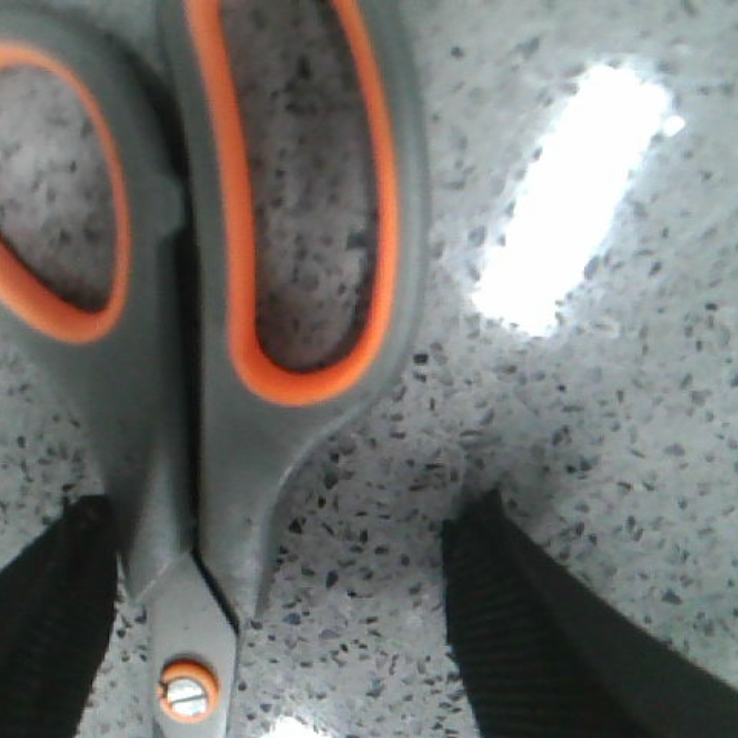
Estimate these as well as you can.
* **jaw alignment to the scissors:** left by 1.5 centimeters; up by 0.5 centimeters
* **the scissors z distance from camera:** 12.0 centimeters
